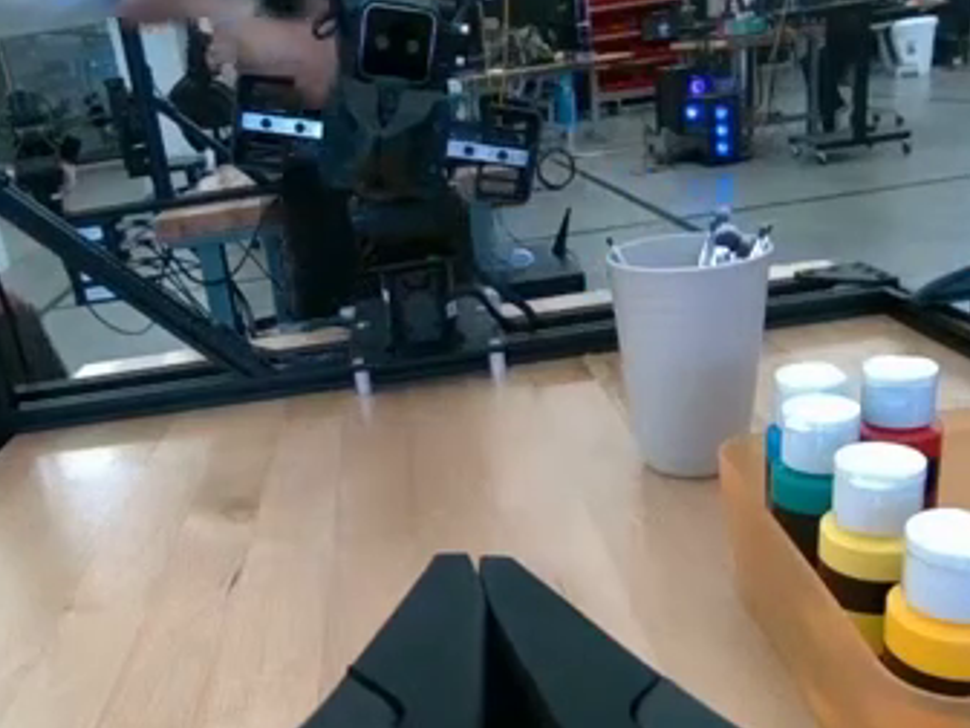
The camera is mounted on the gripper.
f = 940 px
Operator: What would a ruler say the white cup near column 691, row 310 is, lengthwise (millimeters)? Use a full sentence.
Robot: Taking its longest dimension, the white cup near column 691, row 310 measures about 138 mm.
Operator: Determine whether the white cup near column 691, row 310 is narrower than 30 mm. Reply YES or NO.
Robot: NO
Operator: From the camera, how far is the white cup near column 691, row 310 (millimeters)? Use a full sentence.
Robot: In this image, the depth of the white cup near column 691, row 310 is roughly 481 mm.
